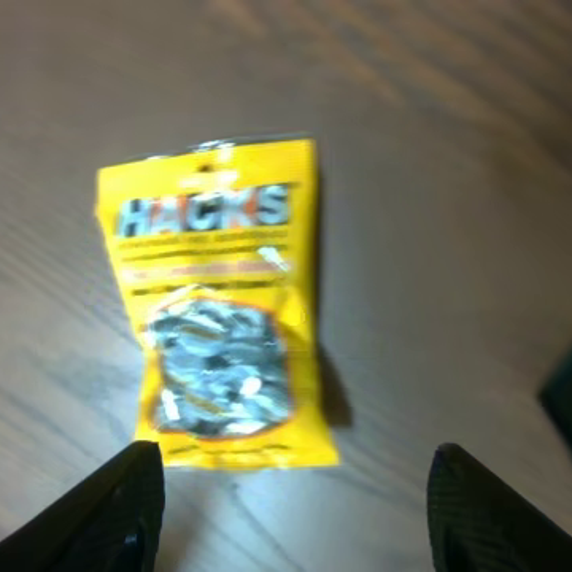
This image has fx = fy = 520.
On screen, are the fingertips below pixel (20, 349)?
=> yes
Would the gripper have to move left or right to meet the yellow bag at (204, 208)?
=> left
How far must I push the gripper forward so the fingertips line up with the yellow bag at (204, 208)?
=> 17.1 centimeters
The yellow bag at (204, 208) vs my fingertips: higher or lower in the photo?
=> higher
